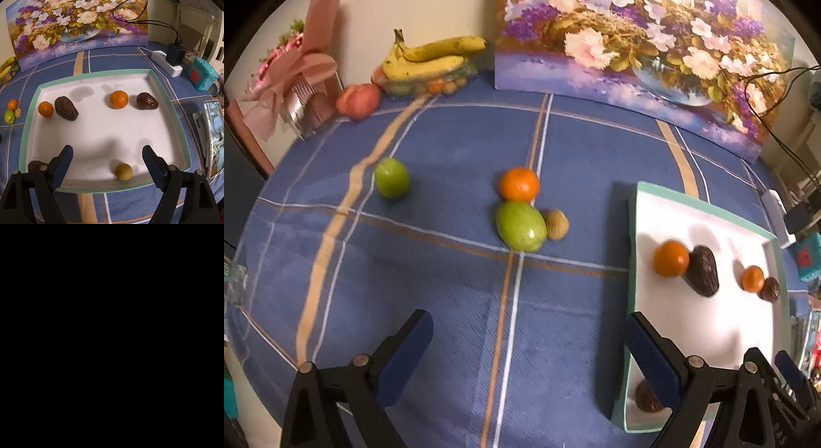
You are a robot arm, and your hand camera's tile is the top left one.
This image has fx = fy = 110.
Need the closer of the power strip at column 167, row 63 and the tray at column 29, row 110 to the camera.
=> The tray.
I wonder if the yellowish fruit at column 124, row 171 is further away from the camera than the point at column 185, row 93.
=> No.
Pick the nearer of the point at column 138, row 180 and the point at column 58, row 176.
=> The point at column 58, row 176.
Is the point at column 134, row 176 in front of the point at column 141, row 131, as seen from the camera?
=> Yes.
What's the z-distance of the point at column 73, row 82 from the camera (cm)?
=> 24 centimeters.
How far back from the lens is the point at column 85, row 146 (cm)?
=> 17 centimeters.
